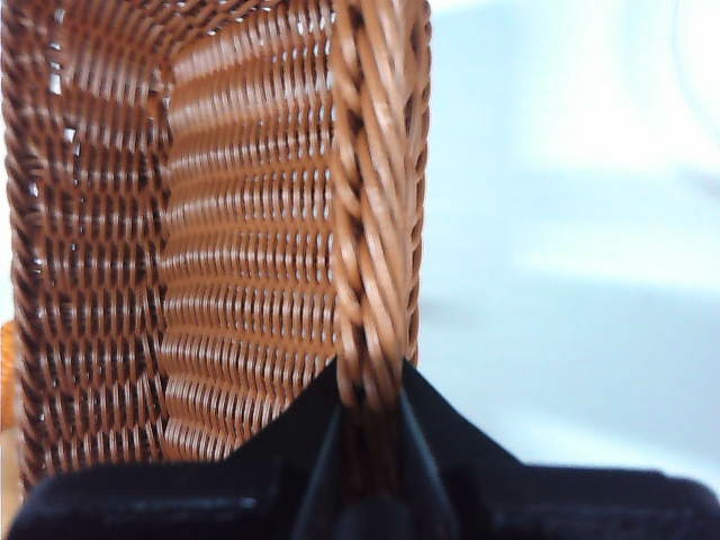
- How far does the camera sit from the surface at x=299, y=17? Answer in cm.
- The surface at x=299, y=17 sits 19.4 cm from the camera.
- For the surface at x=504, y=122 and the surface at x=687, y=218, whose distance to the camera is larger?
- Of the surface at x=504, y=122 and the surface at x=687, y=218, the one sitting further away is the surface at x=504, y=122.
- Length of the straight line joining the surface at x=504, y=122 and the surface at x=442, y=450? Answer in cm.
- Measured in 3D, the distance from the surface at x=504, y=122 to the surface at x=442, y=450 is 22.6 cm.
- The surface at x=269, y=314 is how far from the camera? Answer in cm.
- The surface at x=269, y=314 lies at roughly 20.1 cm from the camera.
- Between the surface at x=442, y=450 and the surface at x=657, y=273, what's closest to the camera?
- In the depth comparison of the surface at x=442, y=450 and the surface at x=657, y=273, the closer one is the surface at x=442, y=450.
